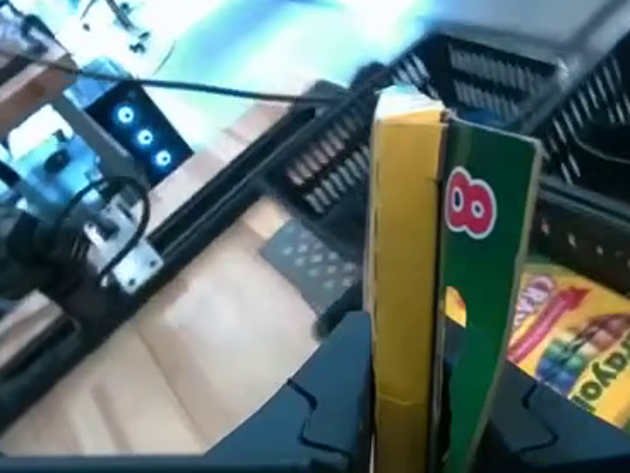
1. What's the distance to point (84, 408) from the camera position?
560 mm
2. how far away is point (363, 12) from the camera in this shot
2427 mm
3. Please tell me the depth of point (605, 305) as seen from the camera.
210 mm
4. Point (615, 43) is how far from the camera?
270 mm
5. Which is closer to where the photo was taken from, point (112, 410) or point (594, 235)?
point (594, 235)
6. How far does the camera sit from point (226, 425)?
468 mm
